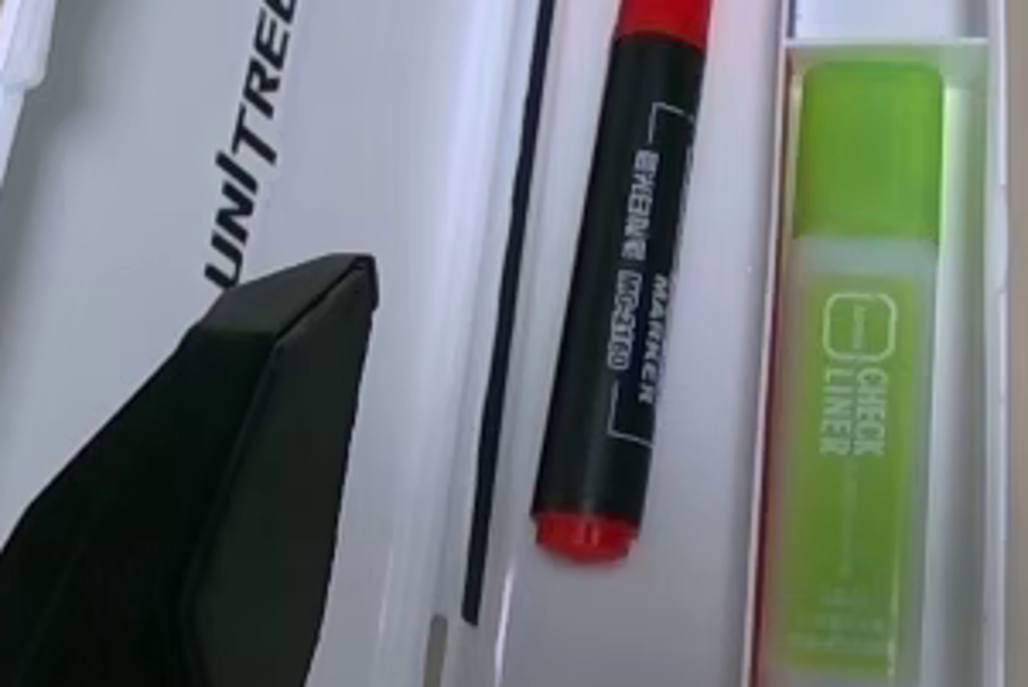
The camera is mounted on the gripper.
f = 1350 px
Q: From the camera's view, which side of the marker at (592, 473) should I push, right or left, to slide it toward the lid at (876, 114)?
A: left
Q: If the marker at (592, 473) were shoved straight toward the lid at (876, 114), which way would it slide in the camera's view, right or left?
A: right
